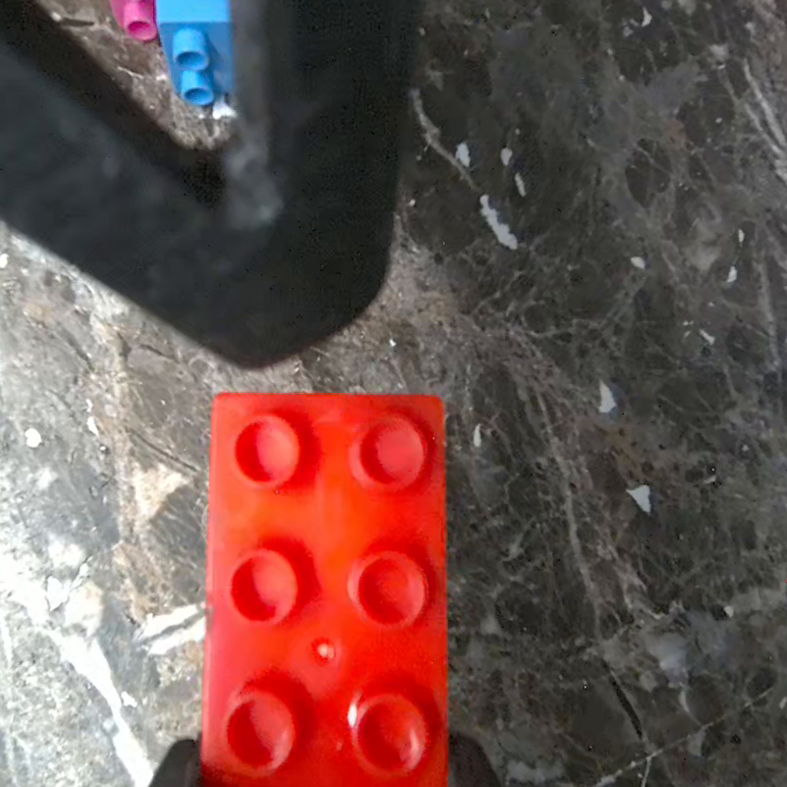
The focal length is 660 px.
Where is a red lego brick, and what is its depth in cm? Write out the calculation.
Location: (323, 657)
Edge pixels: (205, 663), (445, 666)
Apparent span = sqrt((445 - 205)**2 + (666 - 663)**2) = 240 px
Actual span ~ 2.8 cm
Distance = focal length * actual span / apparent span = 660 * 2.8 / 240 = 7.7 cm
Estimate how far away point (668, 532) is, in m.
0.191
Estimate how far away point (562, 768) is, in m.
0.181
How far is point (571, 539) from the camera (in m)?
0.189
